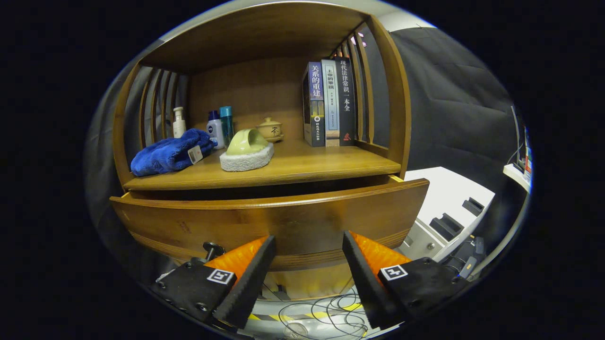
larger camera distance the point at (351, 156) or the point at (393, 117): The point at (351, 156)
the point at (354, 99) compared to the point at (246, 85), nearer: The point at (354, 99)
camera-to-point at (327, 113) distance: 33.4 centimeters
